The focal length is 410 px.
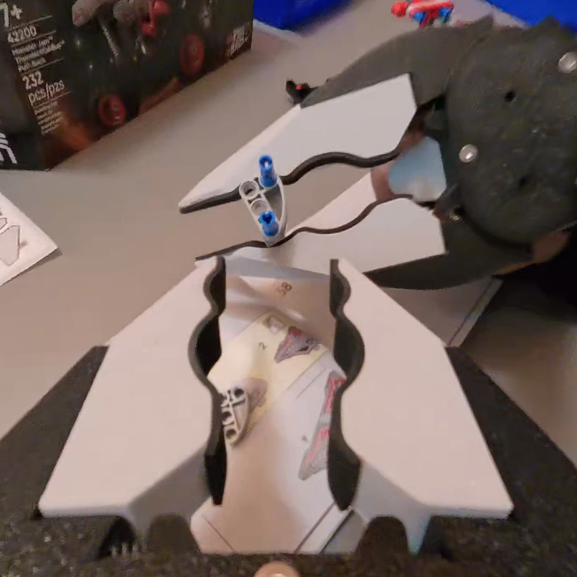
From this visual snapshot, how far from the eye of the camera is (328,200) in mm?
308

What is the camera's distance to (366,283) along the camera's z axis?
0.393ft

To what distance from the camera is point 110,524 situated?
0.058m

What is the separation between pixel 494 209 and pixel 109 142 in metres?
0.273

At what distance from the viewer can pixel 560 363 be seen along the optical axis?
0.813 ft

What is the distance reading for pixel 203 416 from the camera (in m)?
0.076

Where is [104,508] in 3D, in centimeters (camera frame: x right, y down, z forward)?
(-2.8, 3.4, 6.0)

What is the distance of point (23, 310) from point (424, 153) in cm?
21.3

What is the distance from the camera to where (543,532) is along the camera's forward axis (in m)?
0.059

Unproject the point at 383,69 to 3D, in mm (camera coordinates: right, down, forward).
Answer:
(35, -80, 156)

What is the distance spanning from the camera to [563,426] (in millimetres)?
222

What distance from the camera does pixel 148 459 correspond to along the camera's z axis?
68 millimetres

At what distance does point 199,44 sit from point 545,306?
1.117 ft

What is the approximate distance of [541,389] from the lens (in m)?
0.234

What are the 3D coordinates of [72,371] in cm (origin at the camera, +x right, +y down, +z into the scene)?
(-4.6, 1.8, 8.6)
